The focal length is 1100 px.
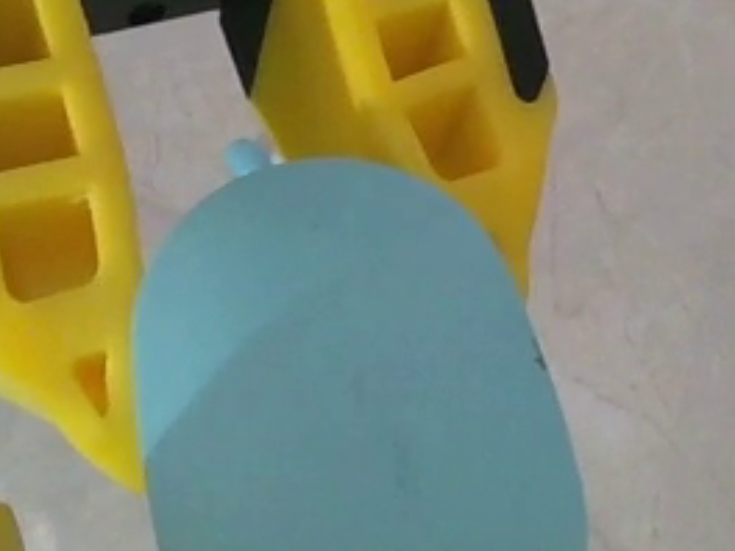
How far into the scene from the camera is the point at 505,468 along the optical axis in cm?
10.3

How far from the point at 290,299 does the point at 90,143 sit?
28 millimetres

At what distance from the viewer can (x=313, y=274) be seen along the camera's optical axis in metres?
0.11

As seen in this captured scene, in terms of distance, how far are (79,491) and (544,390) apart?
307mm

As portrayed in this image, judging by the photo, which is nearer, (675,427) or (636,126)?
(675,427)

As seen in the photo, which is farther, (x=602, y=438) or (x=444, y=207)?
(x=602, y=438)

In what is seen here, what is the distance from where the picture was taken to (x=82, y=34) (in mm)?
115

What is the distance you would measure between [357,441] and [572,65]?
36.4 cm

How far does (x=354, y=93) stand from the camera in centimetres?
12.7

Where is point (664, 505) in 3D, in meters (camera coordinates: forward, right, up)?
(0.355, 0.095, -0.073)

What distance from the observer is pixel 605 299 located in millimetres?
391

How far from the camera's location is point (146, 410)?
0.347 ft

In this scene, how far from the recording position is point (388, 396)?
10.5 centimetres

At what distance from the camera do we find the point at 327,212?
115 mm

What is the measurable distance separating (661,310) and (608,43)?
12.4 cm

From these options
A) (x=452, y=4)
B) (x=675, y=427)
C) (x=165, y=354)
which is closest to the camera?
(x=165, y=354)

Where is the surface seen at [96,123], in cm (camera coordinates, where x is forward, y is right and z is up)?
(11.6, -2.9, 1.6)

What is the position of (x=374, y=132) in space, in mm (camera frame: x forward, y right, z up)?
(128, 1, 17)

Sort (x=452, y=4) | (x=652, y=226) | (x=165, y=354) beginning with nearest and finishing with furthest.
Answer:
1. (x=165, y=354)
2. (x=452, y=4)
3. (x=652, y=226)

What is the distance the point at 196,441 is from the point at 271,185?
0.03m

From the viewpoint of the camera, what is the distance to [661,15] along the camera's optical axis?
448 millimetres
